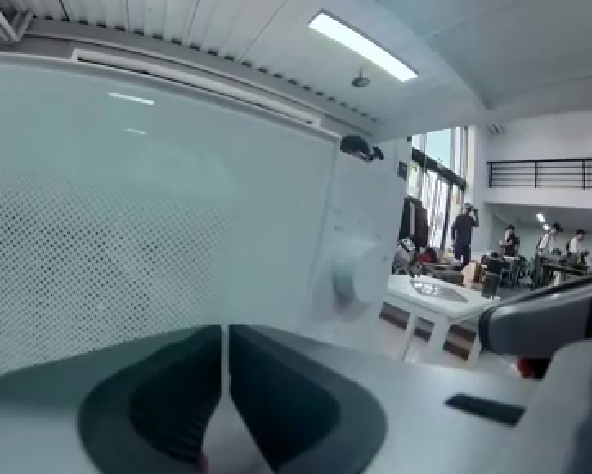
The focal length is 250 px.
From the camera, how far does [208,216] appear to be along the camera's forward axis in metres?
0.105

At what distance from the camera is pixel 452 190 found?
479.4 centimetres

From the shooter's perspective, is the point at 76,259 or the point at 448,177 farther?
the point at 448,177

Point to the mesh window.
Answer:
(23, 231)

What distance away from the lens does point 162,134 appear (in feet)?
0.292

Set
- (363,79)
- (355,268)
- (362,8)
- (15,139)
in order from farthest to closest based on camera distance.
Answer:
(363,79) > (362,8) > (355,268) > (15,139)

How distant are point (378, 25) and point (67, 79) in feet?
8.651

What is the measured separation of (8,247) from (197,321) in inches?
3.74

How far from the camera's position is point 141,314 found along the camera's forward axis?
0.096 metres

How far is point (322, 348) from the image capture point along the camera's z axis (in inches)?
3.50

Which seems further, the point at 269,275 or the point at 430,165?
the point at 430,165

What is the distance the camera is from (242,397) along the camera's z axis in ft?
0.303

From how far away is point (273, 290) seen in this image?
129mm

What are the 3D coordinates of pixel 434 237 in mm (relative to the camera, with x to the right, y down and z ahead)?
(2707, 55, 4838)

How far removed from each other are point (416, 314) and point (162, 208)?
1.142 m

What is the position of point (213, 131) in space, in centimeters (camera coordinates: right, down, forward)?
(-3.5, -4.8, 10.0)

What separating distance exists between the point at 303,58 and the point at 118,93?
3020mm

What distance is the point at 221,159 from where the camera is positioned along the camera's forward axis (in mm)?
103
